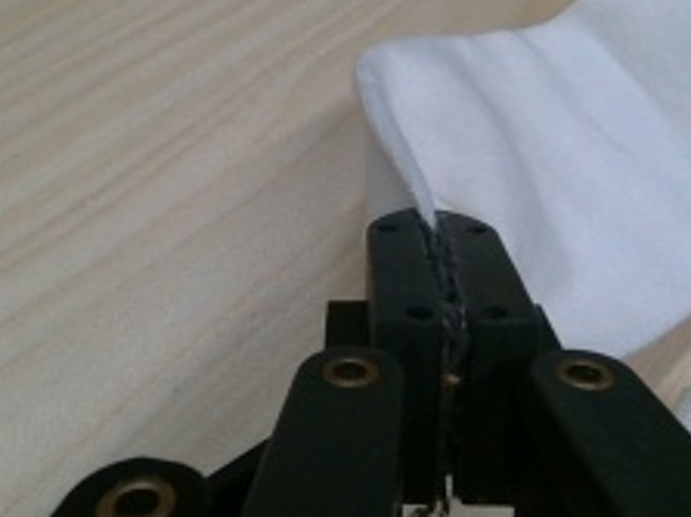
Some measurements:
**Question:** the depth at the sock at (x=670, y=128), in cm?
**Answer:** About 16.4 cm from the camera.

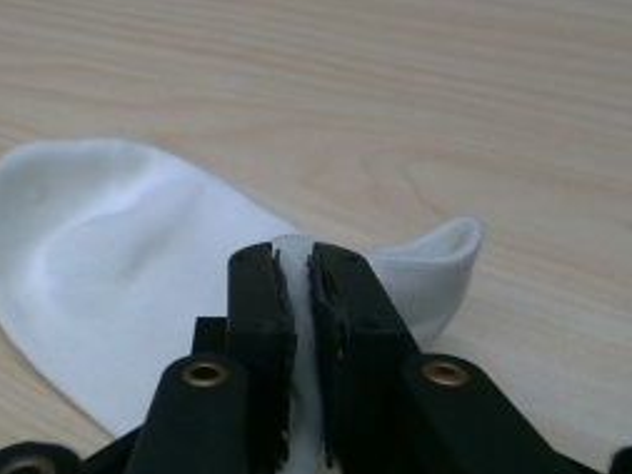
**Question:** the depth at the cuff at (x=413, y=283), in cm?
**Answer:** About 10.5 cm from the camera.

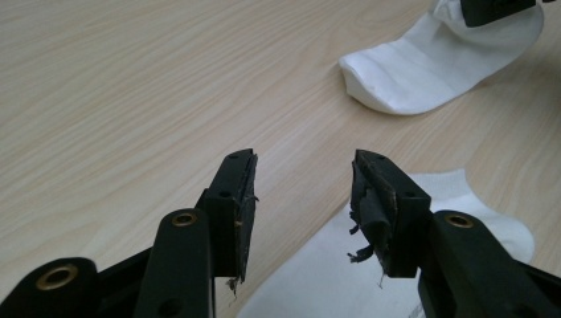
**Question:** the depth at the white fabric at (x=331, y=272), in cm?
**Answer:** About 15.1 cm from the camera.

